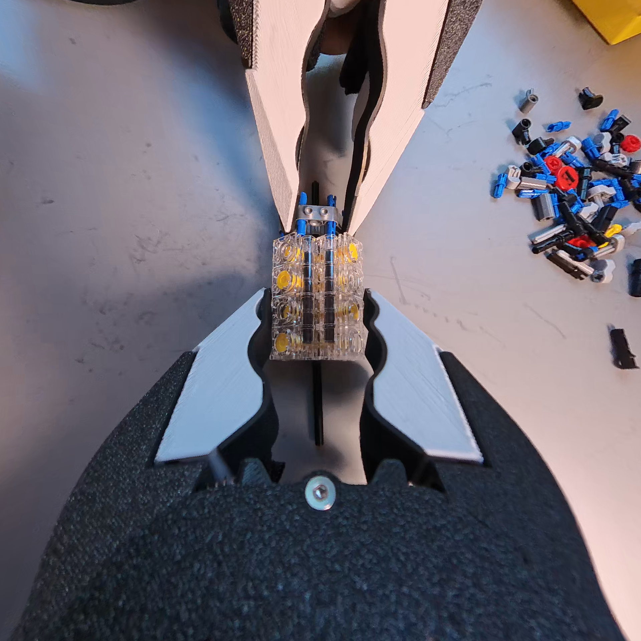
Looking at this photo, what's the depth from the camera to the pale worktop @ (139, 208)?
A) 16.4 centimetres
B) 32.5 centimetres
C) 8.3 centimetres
A)
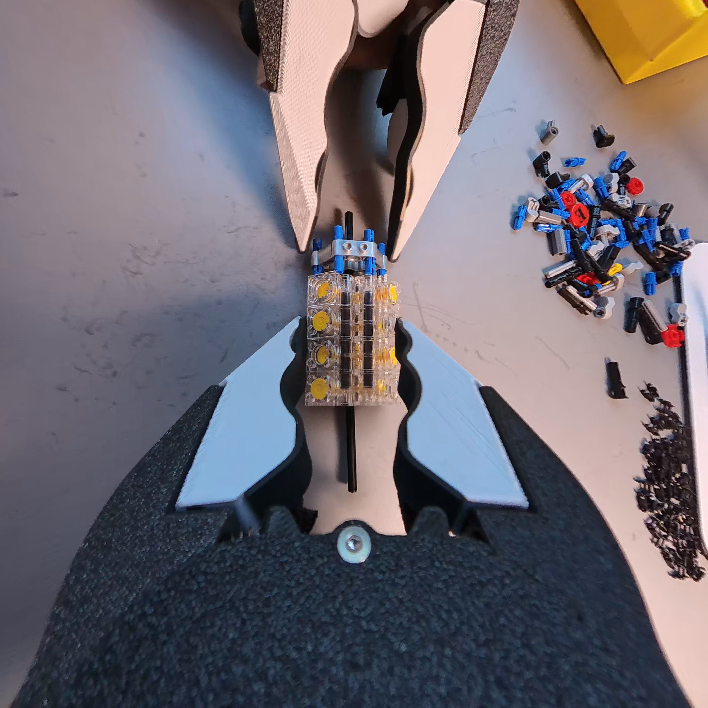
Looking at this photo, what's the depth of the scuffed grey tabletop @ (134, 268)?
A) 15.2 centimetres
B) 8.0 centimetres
A)
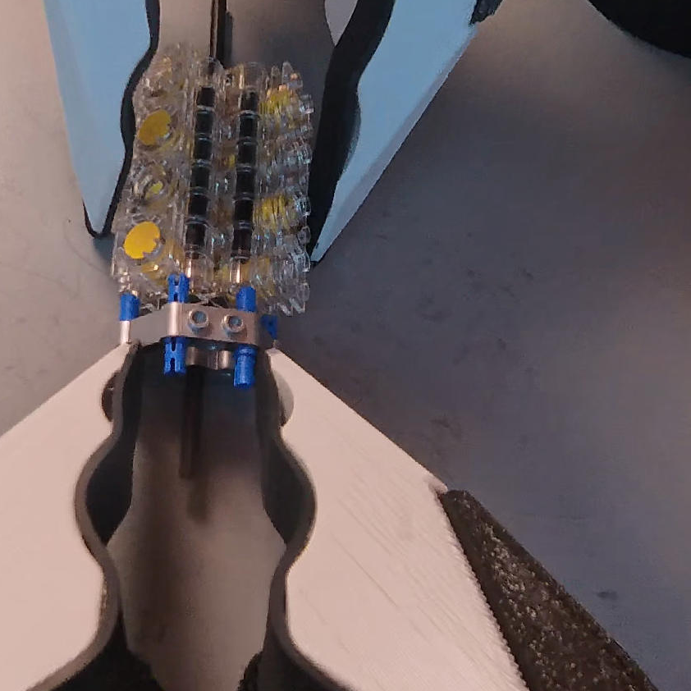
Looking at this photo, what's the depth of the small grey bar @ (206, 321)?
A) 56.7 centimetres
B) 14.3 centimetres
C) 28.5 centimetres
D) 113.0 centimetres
B)
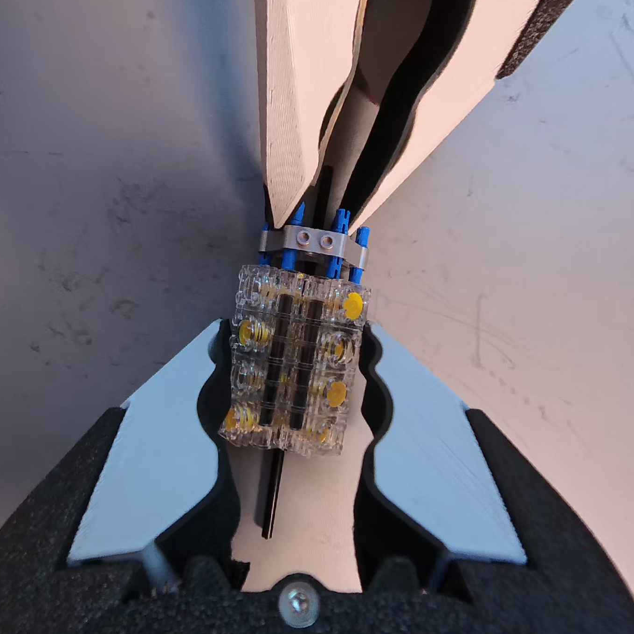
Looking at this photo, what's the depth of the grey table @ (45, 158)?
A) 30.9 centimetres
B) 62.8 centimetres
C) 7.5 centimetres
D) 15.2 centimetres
D)
